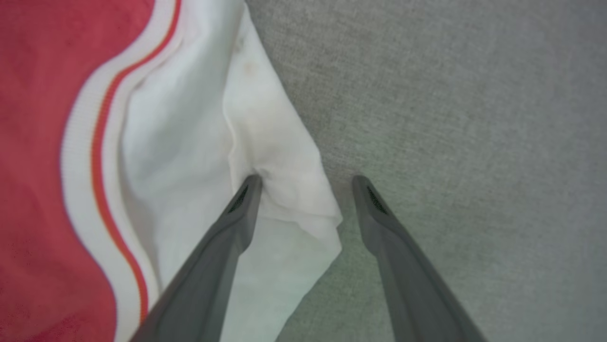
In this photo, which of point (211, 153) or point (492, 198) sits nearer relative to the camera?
point (211, 153)

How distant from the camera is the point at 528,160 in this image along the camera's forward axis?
122mm

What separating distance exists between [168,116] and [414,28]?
0.107 m

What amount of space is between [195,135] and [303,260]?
0.242ft

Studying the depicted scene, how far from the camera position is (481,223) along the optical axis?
12.4 cm

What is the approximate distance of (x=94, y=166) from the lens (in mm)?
83

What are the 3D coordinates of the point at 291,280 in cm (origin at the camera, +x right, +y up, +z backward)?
(-0.5, -5.4, -11.2)

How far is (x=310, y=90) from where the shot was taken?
96 millimetres

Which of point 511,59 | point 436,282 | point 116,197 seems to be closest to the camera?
point 436,282

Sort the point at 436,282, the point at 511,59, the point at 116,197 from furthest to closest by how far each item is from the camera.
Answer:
1. the point at 511,59
2. the point at 116,197
3. the point at 436,282

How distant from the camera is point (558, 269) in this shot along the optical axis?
14.2 cm

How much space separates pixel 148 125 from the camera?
0.082 meters

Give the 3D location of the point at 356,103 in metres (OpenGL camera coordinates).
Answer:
(0.023, 0.028, -0.100)

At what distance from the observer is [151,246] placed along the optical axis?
0.097 meters

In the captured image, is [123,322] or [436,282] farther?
[123,322]

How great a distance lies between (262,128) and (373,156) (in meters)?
0.051

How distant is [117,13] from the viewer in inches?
3.00

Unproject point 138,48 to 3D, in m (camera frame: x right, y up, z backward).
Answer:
(-0.058, 0.042, -0.079)

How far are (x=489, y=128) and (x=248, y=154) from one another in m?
0.119

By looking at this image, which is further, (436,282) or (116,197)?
(116,197)

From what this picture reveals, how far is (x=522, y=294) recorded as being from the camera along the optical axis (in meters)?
0.140

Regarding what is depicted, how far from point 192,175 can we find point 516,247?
181 mm

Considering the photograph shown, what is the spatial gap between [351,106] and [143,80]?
8.0 cm
